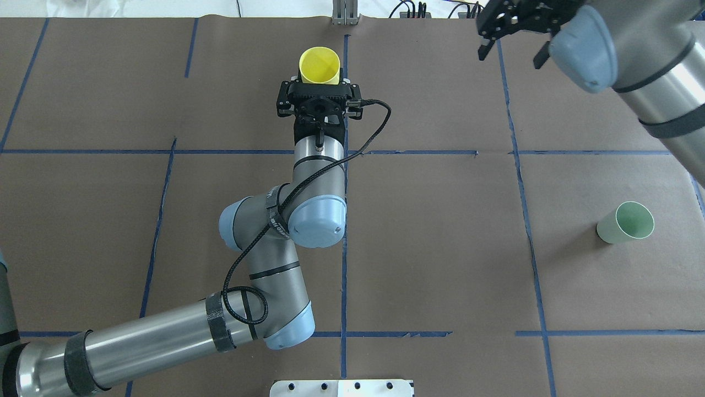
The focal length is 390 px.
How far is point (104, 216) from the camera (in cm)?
83.2
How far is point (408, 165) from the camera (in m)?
0.887
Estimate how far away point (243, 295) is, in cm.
53.8
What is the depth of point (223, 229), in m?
0.566
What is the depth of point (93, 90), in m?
0.943
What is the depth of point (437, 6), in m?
1.196
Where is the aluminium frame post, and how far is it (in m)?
(345, 12), 0.993 m
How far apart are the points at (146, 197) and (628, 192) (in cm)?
107.5
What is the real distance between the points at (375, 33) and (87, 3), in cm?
88.3
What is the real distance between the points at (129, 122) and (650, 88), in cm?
99.9
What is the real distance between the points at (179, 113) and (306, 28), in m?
0.396
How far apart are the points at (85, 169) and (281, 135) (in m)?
0.449
